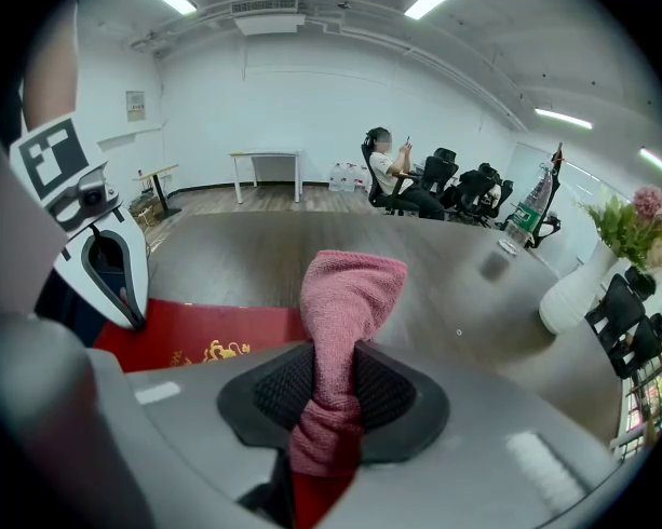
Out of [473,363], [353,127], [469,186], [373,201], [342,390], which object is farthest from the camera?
[353,127]

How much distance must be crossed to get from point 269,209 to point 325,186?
1391 millimetres

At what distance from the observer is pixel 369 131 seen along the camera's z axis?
1343mm

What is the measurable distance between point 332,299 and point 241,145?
11.291 feet

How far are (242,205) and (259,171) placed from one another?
0.998 meters

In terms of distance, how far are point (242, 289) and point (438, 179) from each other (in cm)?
285.4

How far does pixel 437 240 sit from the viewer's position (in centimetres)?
36.0

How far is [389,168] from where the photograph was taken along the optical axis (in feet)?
4.447

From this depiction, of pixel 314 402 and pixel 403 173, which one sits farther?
pixel 403 173

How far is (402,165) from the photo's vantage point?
135.0 centimetres

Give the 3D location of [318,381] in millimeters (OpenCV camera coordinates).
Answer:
(-8, 72, 88)

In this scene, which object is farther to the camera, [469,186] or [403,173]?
[469,186]

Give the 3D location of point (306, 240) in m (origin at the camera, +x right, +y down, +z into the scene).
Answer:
(-0.047, -0.046, 0.303)

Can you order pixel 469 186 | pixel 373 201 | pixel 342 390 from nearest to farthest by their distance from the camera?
1. pixel 342 390
2. pixel 373 201
3. pixel 469 186

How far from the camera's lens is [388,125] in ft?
7.457

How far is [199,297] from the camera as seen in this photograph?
0.604ft

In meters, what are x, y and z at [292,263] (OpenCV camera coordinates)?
(-0.061, -0.001, 0.251)

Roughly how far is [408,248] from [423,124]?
3.579 m

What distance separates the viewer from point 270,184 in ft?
9.143

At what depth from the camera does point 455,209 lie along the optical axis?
2464 millimetres

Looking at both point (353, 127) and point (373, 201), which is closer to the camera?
point (373, 201)

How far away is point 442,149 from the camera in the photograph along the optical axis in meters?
1.774

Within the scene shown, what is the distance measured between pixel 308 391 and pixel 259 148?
3363 millimetres
